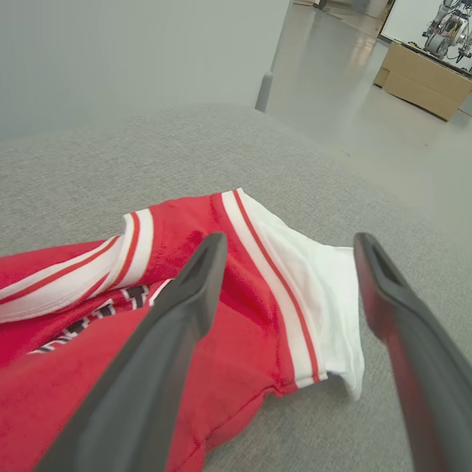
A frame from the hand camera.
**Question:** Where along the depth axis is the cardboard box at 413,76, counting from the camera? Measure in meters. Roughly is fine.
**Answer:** That's 2.24 m.

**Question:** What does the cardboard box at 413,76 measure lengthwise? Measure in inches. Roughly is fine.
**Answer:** My estimate is 24 in.

